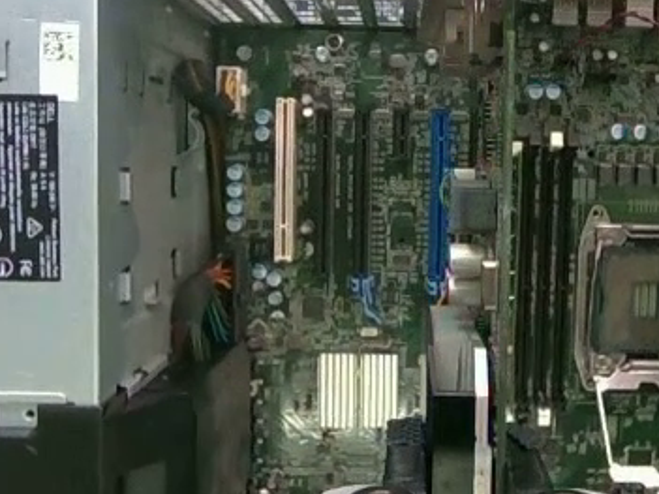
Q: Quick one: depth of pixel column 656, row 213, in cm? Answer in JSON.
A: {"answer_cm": 38.5}
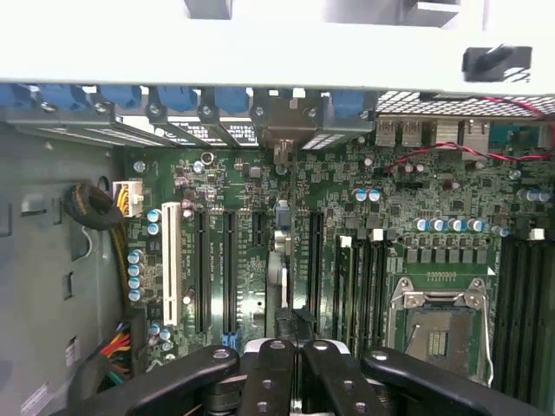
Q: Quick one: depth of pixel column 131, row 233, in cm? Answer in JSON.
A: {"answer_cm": 24.4}
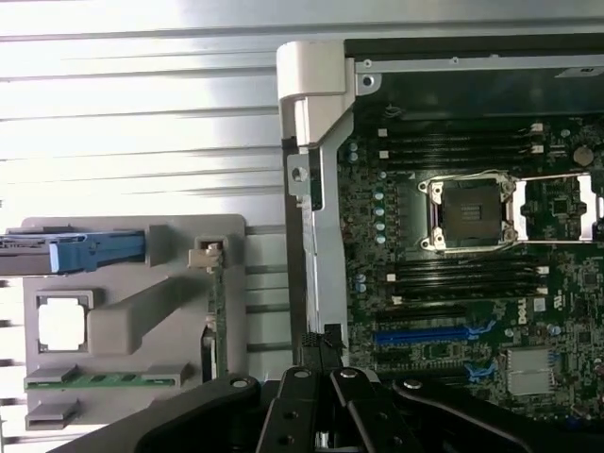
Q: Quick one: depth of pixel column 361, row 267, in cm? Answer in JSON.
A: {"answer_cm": 35.8}
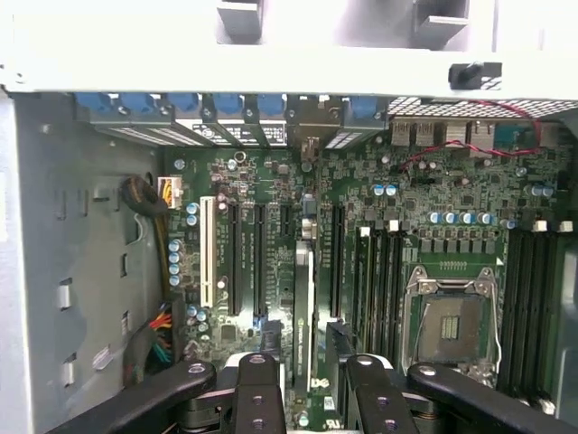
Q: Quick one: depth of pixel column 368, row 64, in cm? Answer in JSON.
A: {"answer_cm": 12.8}
